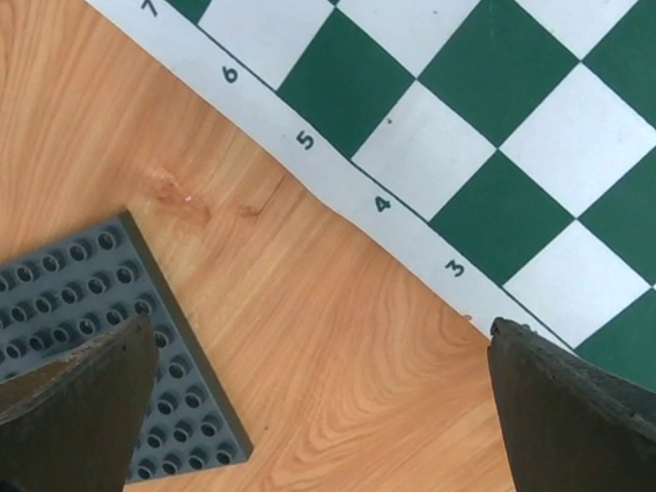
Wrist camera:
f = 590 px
direct distance the surface at (57, 288)–the surface at (272, 471): 132 mm
the surface at (272, 471) depth estimate: 281 mm
depth to the surface at (267, 262): 242 mm
depth reading for the surface at (378, 473): 266 mm
